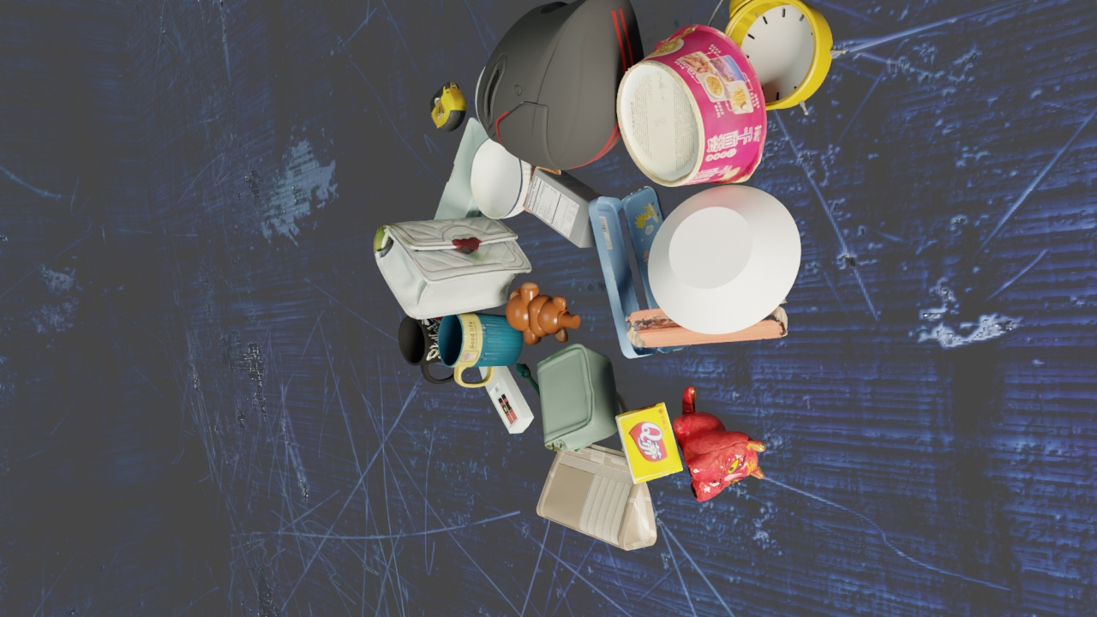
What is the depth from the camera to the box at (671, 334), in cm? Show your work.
Edges: (628, 328), (787, 325)
Real size across the line of sight ~ 18.0 cm
Size in the image = sqrt((787 - 628)**2 + (328 - 325)**2) = 159 px
Focal length ~ 790 px
Depth = focal length * real size / size in the image = 790 * 18.0 / 159 = 89.4 cm
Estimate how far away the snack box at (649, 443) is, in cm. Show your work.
Edges: (639, 408), (659, 478)
Real size across the line of sight ~ 8.8 cm
Size in the image = sqrt((659 - 639)**2 + (478 - 408)**2) = 73 px
Depth = focal length * real size / size in the image = 790 * 8.8 / 73 = 95.2 cm
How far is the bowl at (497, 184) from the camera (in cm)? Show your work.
Edges: (491, 139), (491, 218)
Real size across the line of sight ~ 11.5 cm
Size in the image = 218 - 139 = 79 px
Depth = focal length * real size / size in the image = 790 * 11.5 / 79 = 115.0 cm
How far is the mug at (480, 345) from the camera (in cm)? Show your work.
Edges: (437, 343), (523, 343)
Real size across the line of sight ~ 13.0 cm
Size in the image = 523 - 437 = 86 px
Depth = focal length * real size / size in the image = 790 * 13.0 / 86 = 119.4 cm
